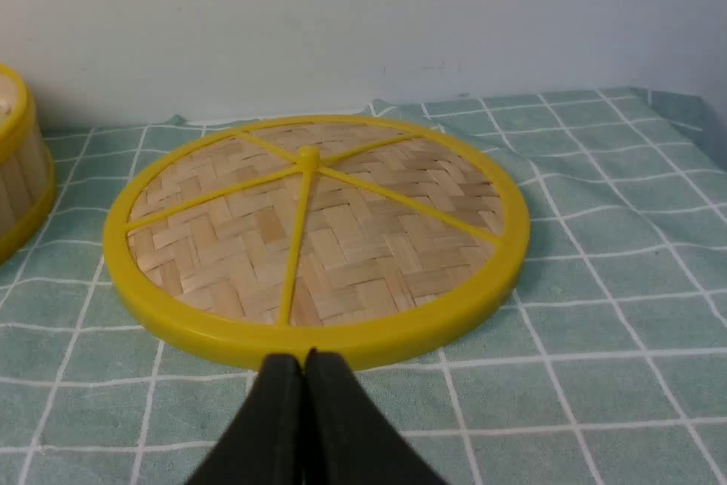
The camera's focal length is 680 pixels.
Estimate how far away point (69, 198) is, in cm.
47.7
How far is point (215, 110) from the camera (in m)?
0.56
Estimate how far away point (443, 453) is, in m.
0.28
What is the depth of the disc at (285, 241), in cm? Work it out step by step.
Physical span ≈ 24.0 cm
Opposite edges: (104, 239), (527, 244)
Span in pixels = √((527 - 104)² + (244 - 239)²) = 423 px
Depth = focal length · physical span / span in pixels = 680 · 24.0 / 423 = 38.6 cm
